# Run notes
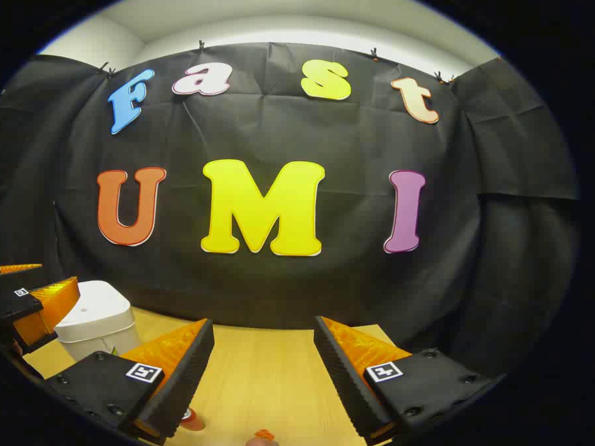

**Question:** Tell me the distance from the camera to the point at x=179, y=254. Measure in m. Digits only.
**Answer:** 0.575

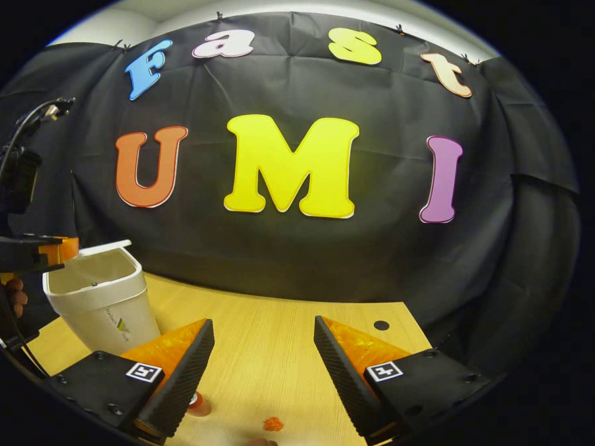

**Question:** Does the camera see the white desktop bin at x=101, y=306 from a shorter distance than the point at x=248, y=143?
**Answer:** Yes.

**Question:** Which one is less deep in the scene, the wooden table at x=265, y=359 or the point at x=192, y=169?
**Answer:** wooden table at x=265, y=359

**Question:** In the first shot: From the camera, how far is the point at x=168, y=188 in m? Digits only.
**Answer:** 0.569

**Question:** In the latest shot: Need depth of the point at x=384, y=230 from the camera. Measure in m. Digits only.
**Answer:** 0.567

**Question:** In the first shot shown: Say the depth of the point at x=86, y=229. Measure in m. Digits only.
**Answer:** 0.532

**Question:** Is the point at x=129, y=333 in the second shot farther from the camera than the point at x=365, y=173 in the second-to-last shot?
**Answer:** No.

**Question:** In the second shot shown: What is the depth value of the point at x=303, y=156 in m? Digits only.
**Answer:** 0.521

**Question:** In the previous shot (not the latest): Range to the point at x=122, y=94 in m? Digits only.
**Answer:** 0.531

